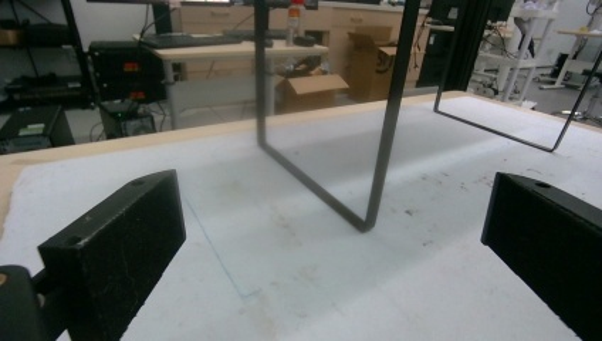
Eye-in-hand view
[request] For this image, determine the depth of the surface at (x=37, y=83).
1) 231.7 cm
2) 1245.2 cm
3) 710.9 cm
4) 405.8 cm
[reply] 1
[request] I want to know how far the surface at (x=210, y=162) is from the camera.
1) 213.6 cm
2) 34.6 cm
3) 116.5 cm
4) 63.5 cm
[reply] 2
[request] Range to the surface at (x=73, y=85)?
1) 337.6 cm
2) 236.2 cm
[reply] 2
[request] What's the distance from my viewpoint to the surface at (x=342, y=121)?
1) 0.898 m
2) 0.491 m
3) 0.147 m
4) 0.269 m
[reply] 2
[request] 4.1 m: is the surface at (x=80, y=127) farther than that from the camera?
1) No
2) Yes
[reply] 1
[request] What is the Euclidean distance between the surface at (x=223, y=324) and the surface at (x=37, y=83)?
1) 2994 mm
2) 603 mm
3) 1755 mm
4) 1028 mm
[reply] 1
